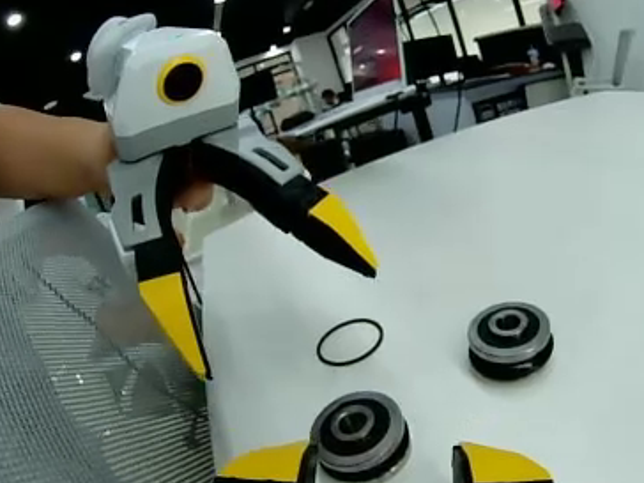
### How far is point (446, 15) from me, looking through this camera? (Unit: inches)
135.2 inches

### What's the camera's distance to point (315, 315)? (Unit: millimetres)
273 millimetres

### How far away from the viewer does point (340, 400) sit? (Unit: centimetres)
16.2 centimetres

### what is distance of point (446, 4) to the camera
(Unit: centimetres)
336.3 centimetres

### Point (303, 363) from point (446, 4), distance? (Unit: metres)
4.349 metres

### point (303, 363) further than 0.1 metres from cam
yes

